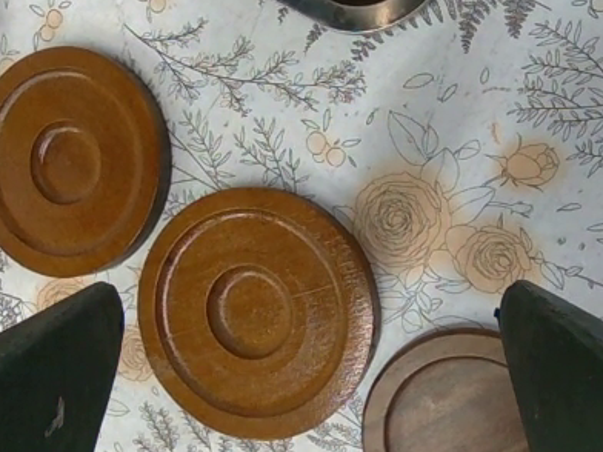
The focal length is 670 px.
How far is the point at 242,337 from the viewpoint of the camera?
0.967 ft

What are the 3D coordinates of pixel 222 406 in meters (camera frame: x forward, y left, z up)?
(0.297, 0.035, -0.080)

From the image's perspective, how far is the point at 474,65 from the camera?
26.1 cm

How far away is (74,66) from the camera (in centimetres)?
31.2

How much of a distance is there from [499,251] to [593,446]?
6.53 inches

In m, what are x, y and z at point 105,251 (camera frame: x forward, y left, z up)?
(0.311, 0.091, -0.012)

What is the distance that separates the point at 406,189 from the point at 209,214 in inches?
3.39

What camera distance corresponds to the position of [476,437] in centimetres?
26.2

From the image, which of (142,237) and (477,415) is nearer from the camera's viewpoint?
(477,415)

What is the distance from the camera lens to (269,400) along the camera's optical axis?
0.288m

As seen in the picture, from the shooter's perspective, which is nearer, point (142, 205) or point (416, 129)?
point (416, 129)

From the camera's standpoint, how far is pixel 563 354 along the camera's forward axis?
11.2 centimetres

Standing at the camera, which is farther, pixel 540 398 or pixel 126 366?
pixel 126 366

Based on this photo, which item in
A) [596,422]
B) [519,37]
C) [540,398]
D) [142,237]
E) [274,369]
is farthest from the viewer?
[142,237]

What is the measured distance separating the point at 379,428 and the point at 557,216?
0.111 metres

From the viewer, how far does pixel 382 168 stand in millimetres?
275

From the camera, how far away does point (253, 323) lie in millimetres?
292

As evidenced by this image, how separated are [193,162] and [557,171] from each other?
15.6 cm

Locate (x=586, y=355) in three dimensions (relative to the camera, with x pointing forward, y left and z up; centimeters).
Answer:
(10.2, -4.4, -2.0)

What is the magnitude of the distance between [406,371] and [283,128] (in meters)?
0.114

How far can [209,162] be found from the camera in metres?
0.301

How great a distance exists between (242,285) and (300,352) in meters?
0.039

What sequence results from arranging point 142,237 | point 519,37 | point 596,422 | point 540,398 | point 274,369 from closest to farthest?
point 596,422 → point 540,398 → point 519,37 → point 274,369 → point 142,237
